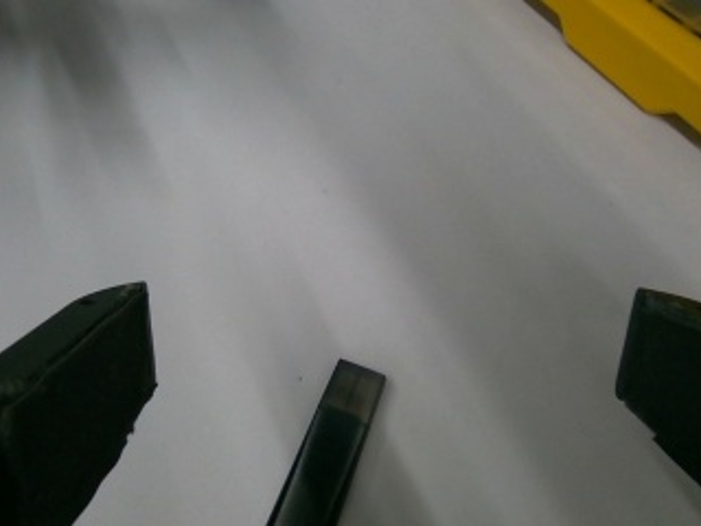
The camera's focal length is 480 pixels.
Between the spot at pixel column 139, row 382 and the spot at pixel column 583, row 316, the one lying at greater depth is the spot at pixel column 583, row 316.
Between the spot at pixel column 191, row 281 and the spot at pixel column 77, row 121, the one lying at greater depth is the spot at pixel column 77, row 121.
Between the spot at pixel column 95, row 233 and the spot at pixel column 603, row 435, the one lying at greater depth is the spot at pixel column 95, row 233.
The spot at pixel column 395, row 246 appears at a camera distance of 17.0 centimetres.
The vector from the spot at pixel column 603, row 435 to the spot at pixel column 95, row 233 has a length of 19.0 centimetres.
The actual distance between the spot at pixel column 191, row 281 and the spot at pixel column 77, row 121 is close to 10.7 centimetres.
